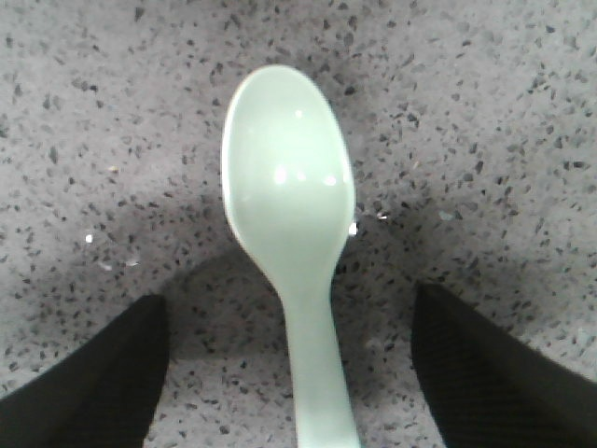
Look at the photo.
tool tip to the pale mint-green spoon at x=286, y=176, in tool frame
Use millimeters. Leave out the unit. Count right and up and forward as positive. [0, 37, 8]
